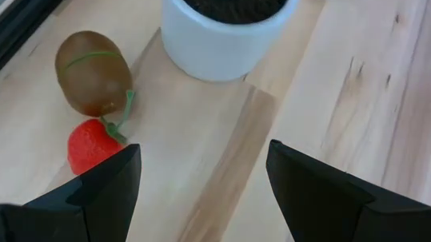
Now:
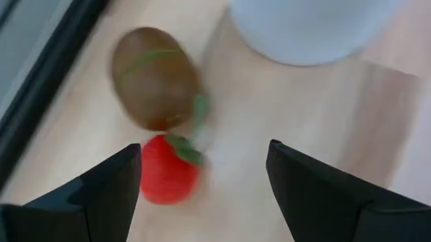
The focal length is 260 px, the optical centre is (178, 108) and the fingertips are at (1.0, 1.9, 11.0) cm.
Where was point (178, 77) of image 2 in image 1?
[115, 76]
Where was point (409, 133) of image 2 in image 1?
[266, 139]
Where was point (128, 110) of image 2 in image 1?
[69, 97]
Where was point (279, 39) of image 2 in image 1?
[193, 59]
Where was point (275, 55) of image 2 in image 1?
[189, 70]
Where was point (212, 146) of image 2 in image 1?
[135, 133]
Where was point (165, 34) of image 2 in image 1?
[106, 40]
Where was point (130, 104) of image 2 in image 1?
[71, 92]
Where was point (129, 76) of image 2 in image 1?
[72, 68]
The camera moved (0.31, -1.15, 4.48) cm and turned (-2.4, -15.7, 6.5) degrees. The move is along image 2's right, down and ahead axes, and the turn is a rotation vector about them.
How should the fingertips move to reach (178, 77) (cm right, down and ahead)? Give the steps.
Match in image 1: (115, 76)
Lens distortion: small
Corrected for the turn = (115, 76) rotated by (2.4, 15.7, -6.5) degrees = (183, 69)
Parallax in y = 69 - 77 = -8 px, too small to triangulate
Depth by eye ~ 14.3 cm
Right of the camera = (x - centre x) * depth / focal length = (178 - 178) * 14.3 / 260 = 0.0 cm
Down from the camera = (y - centre y) * depth / focal length = (77 - 108) * 14.3 / 260 = -1.7 cm
Offset = (right, down, depth) - fingertips = (0.0, -1.7, 14.3) - (1.0, 1.9, 11.0) = (-1.0, -3.6, 3.3) cm
Would the fingertips close on that exact spot? no
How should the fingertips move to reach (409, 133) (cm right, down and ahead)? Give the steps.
Match in image 1: (266, 139)
Lens distortion: small
Corrected for the turn = (266, 139) rotated by (2.4, 15.7, -6.5) degrees = (358, 116)
Parallax in x = 358 - 409 = -51 px
Pixels from centre = 358 - 178 = 180 px
Depth = (focal length * move right - pixels from centre * move ahead) / parallax = (260 * 0.31 - 180 * 4.48) / (-51) = (80.6 - 806.4) / (-51) = -725.8 / (-51) = 14.2 cm
Right of the camera ~ 12.8 cm
Down from the camera ~ 1.4 cm
Offset = (right, down, depth) - fingertips = (12.8, 1.4, 14.2) - (1.0, 1.9, 11.0) = (11.8, -0.5, 3.2) cm
Would the fingertips close on that exact spot? no
